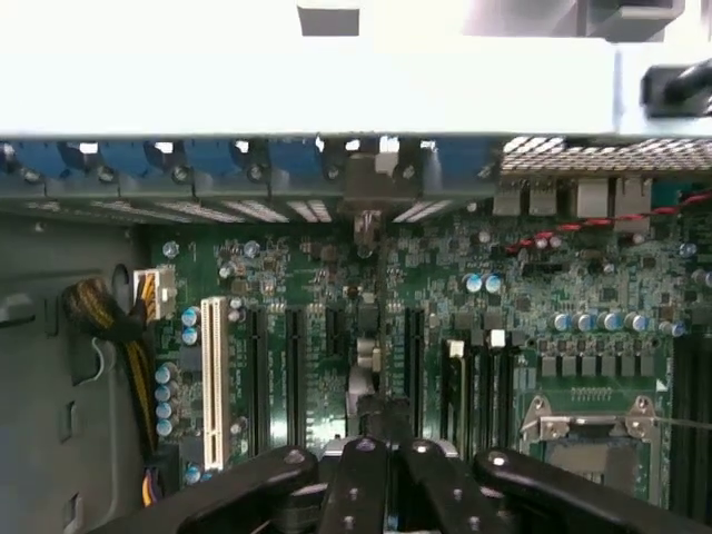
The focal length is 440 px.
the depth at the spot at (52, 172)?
110mm
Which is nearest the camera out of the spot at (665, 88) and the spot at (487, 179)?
the spot at (665, 88)
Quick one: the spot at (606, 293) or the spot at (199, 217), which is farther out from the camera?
the spot at (606, 293)
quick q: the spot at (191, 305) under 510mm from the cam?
yes
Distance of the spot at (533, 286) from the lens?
228mm
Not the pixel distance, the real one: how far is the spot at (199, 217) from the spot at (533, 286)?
168mm
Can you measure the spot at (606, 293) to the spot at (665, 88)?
175mm
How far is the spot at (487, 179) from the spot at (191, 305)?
166mm
